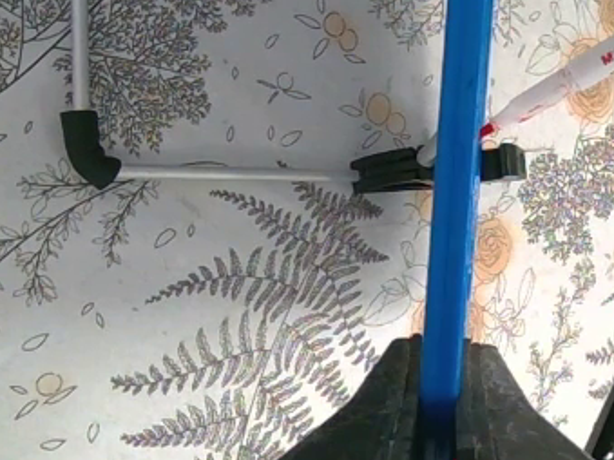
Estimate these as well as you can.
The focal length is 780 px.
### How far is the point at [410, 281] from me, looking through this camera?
Roughly 0.327m

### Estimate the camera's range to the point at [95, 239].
Roughly 0.270m

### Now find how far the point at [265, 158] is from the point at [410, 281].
Roughly 0.082m

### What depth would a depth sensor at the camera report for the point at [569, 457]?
Roughly 0.082m

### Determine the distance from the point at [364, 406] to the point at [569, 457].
Roughly 0.029m

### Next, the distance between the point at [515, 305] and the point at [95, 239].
Roughly 0.188m

